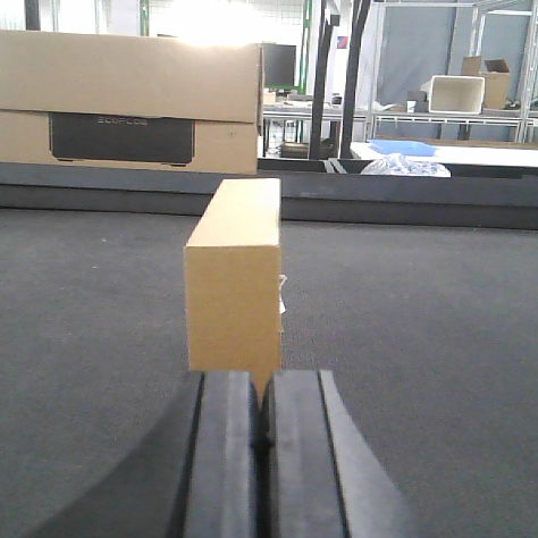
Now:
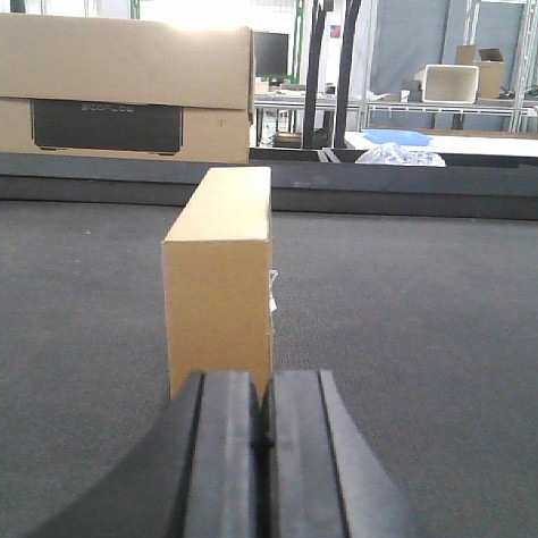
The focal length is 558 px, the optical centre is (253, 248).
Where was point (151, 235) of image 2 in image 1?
[165, 243]
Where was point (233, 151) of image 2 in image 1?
[242, 162]
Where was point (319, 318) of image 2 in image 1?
[325, 321]
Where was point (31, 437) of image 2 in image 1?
[59, 427]
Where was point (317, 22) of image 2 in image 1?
[324, 34]
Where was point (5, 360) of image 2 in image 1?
[31, 358]
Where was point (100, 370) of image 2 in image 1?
[120, 368]
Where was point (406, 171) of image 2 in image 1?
[410, 182]
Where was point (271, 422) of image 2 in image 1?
on the gripper
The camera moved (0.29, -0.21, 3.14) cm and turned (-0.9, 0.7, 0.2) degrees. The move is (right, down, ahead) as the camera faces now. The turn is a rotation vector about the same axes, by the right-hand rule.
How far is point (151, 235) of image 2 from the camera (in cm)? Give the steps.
In image 1: (165, 243)
Lens distortion: small
Without the rotation = (165, 243) rotated by (0.9, -0.7, -0.2) degrees = (158, 235)
Disparity in x = 158 - 151 = 7 px, too small to triangulate
Depth by eye ≈ 78.8 cm
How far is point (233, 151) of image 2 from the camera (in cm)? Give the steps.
In image 1: (242, 162)
Lens distortion: small
Without the rotation = (242, 162) rotated by (0.9, -0.7, -0.2) degrees = (235, 153)
Disparity in x = 235 - 233 = 2 px, too small to triangulate
Depth by eye ≈ 94.4 cm
